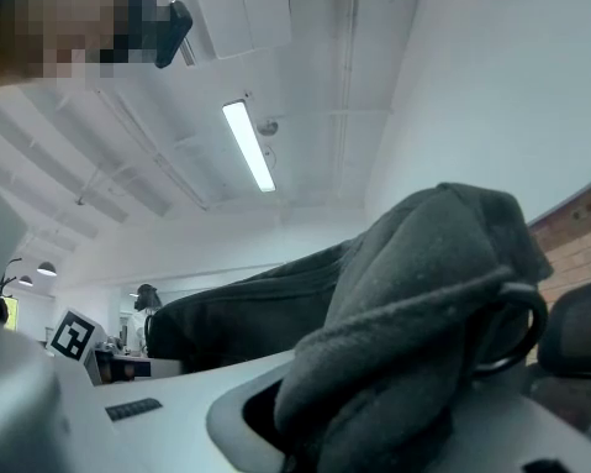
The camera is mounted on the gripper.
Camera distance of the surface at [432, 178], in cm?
~109.4 cm
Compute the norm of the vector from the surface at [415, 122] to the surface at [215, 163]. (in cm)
~243.8 cm
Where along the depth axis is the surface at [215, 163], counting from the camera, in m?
~2.560 m
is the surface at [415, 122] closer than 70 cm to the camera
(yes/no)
no
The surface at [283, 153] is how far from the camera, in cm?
~231.7 cm
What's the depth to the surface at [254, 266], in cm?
~285.9 cm
